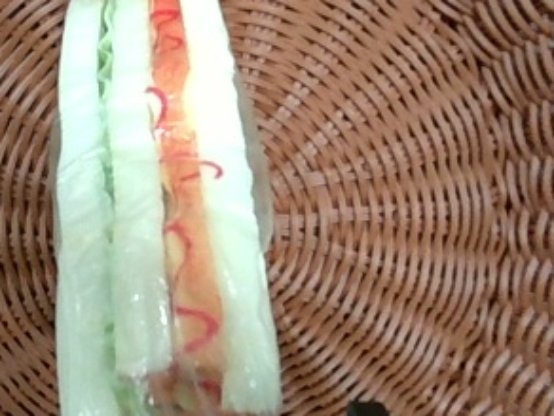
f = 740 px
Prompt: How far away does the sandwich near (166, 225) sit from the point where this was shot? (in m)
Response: around 0.170 m

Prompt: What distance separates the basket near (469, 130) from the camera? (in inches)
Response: around 10.7 in

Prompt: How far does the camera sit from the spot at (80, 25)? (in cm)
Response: around 19.9 cm

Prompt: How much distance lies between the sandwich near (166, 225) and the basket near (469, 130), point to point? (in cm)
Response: around 14.2 cm

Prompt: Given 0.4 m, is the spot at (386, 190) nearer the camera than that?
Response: yep

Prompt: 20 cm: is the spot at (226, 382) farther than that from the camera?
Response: nope

